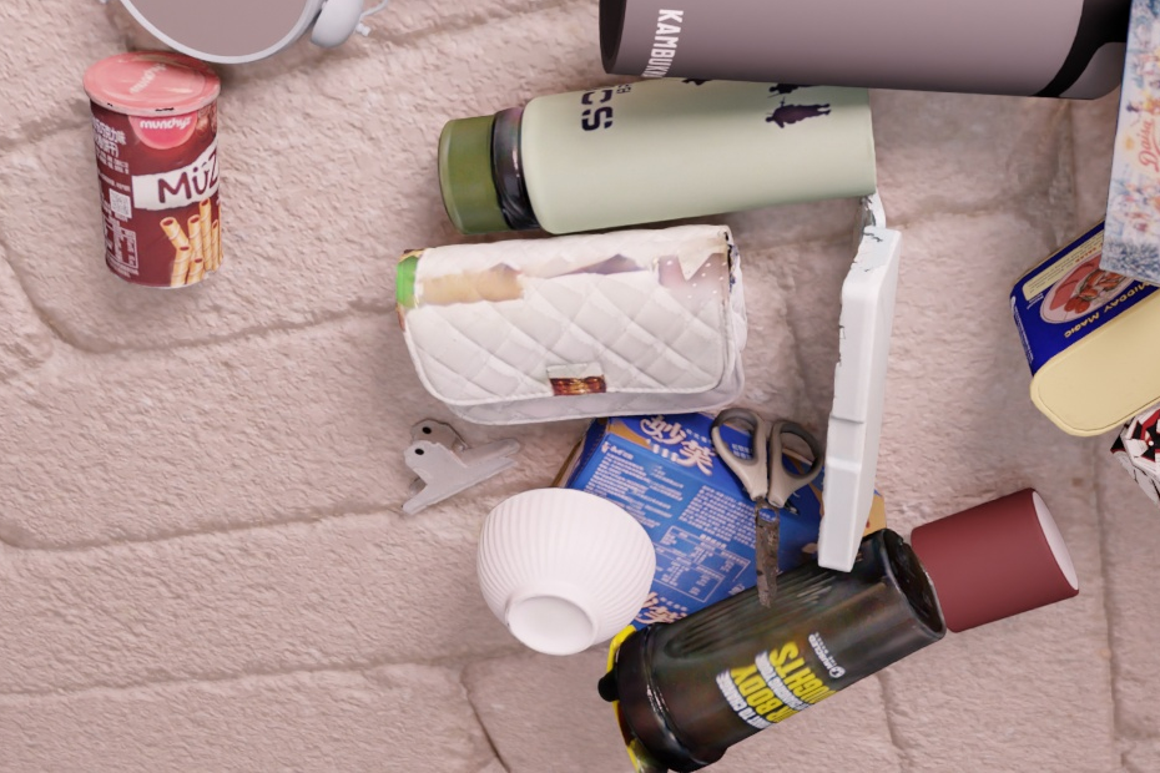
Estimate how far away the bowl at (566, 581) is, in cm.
72.9
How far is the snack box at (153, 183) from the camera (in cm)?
66.7
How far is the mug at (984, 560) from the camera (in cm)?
76.5
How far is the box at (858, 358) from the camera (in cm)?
64.3
